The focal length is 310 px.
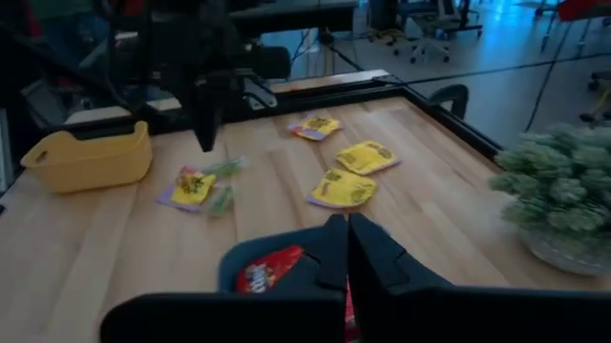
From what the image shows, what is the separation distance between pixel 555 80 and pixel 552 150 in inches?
139.75

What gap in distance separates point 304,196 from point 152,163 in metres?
0.270

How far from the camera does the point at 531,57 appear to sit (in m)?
3.524

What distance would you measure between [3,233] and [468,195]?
1.971 feet

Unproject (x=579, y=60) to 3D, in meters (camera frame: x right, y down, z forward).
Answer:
(2.959, -1.234, 3.357)

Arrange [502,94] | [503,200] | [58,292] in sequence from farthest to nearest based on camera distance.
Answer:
[502,94], [503,200], [58,292]

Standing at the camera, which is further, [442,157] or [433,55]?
[433,55]

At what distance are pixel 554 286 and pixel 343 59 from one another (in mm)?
3573

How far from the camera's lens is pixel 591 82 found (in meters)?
2.818

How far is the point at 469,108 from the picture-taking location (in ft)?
8.427

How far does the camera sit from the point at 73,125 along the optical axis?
601 mm

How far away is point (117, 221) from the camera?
1.316ft

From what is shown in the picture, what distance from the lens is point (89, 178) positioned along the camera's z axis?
17.34 inches

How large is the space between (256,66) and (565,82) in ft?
12.025

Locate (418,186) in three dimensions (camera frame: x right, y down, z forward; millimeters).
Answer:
(153, 17, 431)

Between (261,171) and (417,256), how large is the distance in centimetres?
25.4

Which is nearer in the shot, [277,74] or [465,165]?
[277,74]

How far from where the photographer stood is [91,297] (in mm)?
312

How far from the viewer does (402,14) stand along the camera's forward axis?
4.191m

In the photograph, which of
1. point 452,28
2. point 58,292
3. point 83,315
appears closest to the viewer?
point 83,315

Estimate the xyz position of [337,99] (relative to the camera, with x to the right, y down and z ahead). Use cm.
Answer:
(6.2, -15.7, 65.8)

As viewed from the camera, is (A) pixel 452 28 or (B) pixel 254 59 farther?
(A) pixel 452 28

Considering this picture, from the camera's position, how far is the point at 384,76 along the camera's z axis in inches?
28.79
